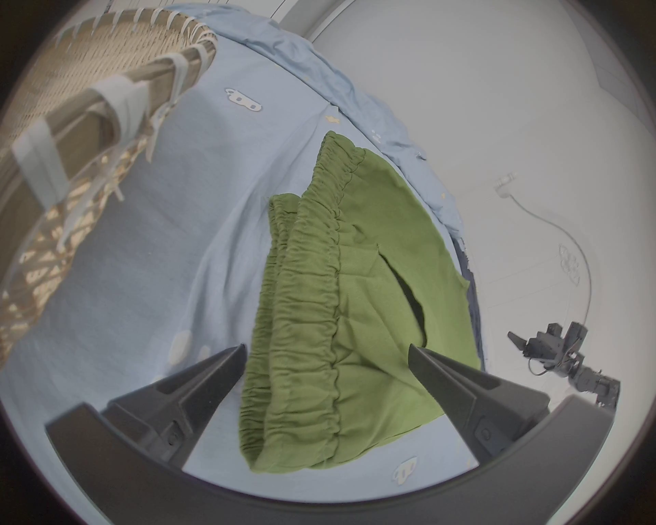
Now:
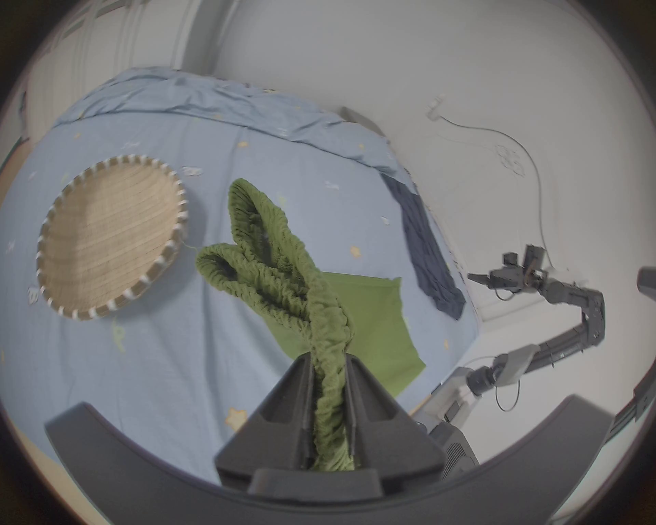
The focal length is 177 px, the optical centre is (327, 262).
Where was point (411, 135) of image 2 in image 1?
[474, 203]
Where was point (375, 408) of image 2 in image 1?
on the gripper
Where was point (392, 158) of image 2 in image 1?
[459, 221]
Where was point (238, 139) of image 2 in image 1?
[325, 111]
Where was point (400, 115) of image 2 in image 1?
[465, 178]
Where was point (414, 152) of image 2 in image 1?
[473, 222]
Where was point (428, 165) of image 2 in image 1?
[485, 241]
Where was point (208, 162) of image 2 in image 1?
[276, 106]
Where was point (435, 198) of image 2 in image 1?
[483, 278]
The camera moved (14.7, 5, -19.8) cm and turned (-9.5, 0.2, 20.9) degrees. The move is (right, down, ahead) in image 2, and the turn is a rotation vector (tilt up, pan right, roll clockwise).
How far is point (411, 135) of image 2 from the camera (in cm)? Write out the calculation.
Same point in image 1: (474, 203)
Lens distortion: too large to triangulate
Depth ~ 106.3 cm
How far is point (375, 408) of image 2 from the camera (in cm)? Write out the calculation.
Same point in image 1: it moves with the camera, so can't triangulate
Depth ~ 5.2 cm
